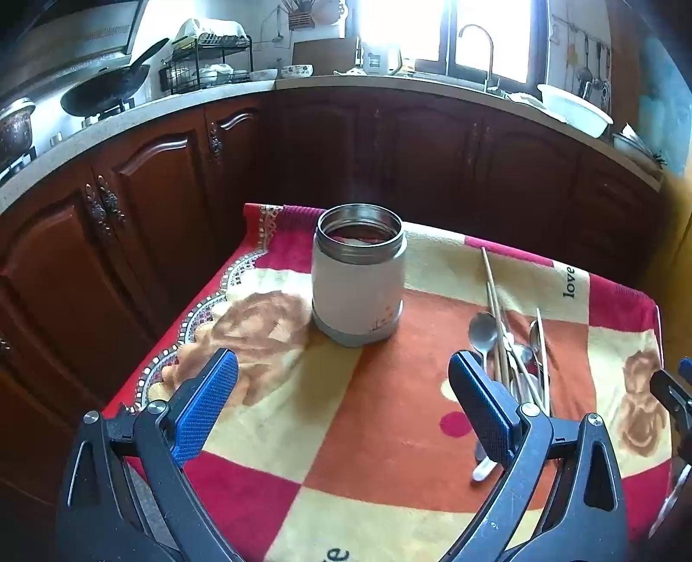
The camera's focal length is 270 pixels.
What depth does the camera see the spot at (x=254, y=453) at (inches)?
Around 8 in
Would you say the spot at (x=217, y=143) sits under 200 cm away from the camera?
Yes
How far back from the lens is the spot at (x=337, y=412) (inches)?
Around 10 in
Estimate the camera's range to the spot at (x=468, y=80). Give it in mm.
Around 1022 mm
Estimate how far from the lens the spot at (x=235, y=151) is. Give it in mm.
Around 808 mm
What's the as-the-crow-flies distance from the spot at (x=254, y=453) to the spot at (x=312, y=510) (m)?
Around 0.08 m
